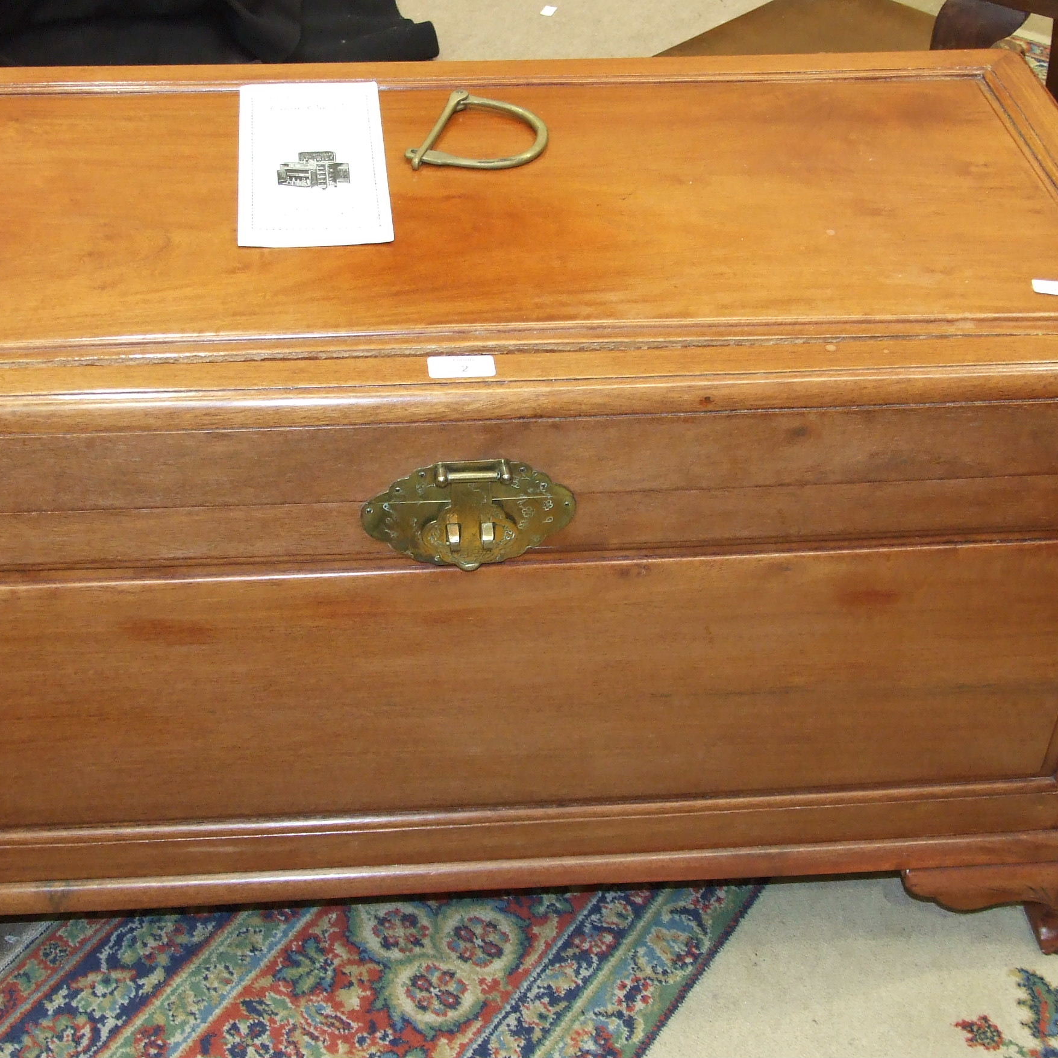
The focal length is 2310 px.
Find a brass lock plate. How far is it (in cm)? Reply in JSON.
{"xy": [467, 513], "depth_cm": 151.0}
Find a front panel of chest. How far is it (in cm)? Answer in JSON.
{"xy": [440, 676], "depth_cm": 160.3}
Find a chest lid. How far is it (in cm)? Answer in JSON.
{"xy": [506, 266], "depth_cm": 157.6}
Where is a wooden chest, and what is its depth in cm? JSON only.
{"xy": [232, 420], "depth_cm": 146.2}
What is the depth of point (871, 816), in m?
1.703
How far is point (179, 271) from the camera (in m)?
1.561
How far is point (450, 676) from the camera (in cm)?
160.3
